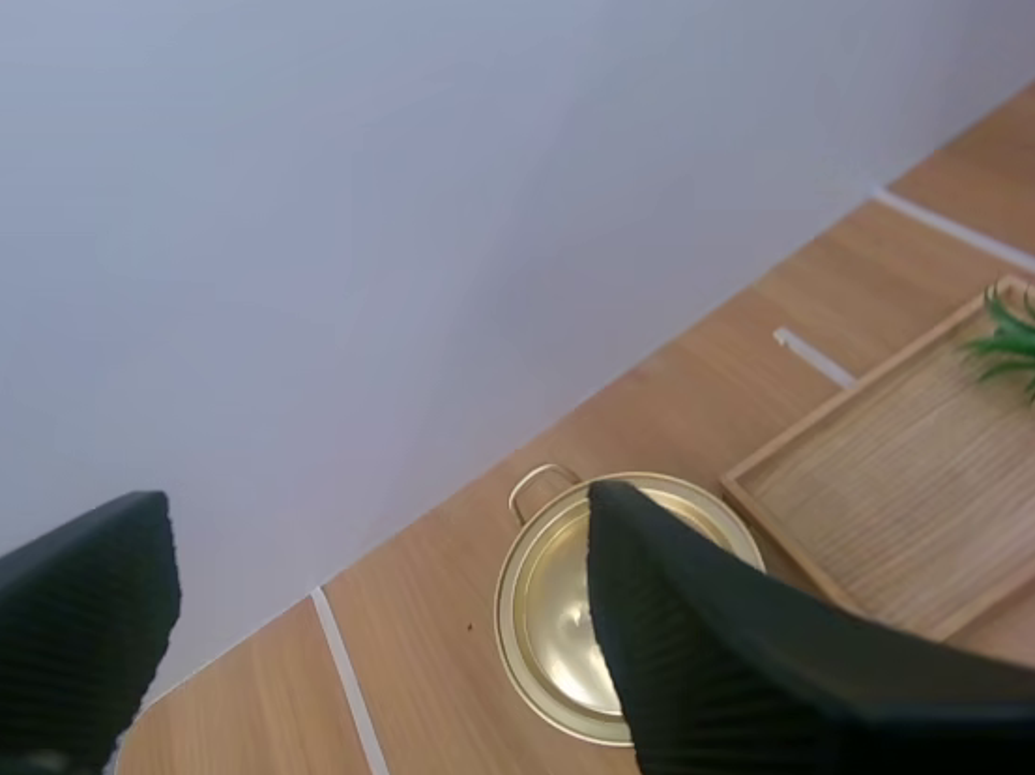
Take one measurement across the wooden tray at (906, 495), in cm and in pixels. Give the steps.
True size ≈ 16.4 cm
Edge pixels: (850, 387), (1004, 604)
Size in the image = √((1004 − 850)² + (604 − 387)²) = 266 px
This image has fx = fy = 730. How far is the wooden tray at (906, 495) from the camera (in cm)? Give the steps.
Distance from the camera = focal length × true size ÷ size in the image = 730 × 16.4 ÷ 266 = 45.0 cm
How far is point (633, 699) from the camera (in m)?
0.097
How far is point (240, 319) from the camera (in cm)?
45.1
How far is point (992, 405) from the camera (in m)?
0.484
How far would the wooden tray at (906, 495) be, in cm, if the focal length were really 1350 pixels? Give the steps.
Distance from the camera = focal length × true size ÷ size in the image = 1350 × 16.4 ÷ 266 = 83.2 cm
